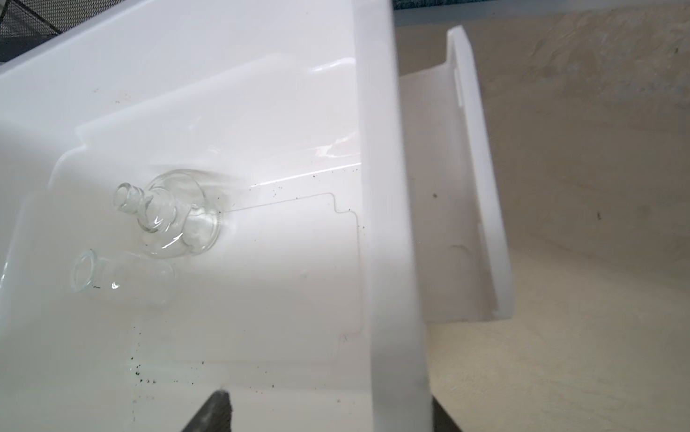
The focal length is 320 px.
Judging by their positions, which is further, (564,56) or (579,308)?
(564,56)

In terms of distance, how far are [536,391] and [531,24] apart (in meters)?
0.271

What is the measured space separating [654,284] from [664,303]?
0.011m

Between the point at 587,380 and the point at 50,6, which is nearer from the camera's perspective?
the point at 587,380

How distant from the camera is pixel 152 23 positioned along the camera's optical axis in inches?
6.78

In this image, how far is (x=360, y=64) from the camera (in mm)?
105

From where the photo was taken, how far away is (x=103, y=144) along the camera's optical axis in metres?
0.256

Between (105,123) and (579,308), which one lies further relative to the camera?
(105,123)

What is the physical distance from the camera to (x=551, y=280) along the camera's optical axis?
0.224 m

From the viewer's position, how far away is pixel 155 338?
282mm

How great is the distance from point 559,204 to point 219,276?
28.0 cm

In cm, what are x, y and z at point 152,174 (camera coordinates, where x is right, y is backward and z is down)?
(-18.4, -29.0, -3.7)

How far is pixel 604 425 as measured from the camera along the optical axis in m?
0.193

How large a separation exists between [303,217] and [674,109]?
0.272 m

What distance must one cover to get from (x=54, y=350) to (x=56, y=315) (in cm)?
2.6

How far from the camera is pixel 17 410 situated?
0.195 m

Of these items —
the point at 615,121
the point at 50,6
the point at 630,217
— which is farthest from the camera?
the point at 50,6

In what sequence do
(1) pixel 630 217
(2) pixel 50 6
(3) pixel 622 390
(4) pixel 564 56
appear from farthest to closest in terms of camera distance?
(2) pixel 50 6, (4) pixel 564 56, (1) pixel 630 217, (3) pixel 622 390

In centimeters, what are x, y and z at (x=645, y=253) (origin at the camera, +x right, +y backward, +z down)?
(18.9, -21.5, 2.3)

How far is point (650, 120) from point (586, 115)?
0.118ft

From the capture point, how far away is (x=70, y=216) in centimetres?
26.2

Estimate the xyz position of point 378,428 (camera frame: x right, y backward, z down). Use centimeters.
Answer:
(0.8, -7.2, 4.6)

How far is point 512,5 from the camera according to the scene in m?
0.311
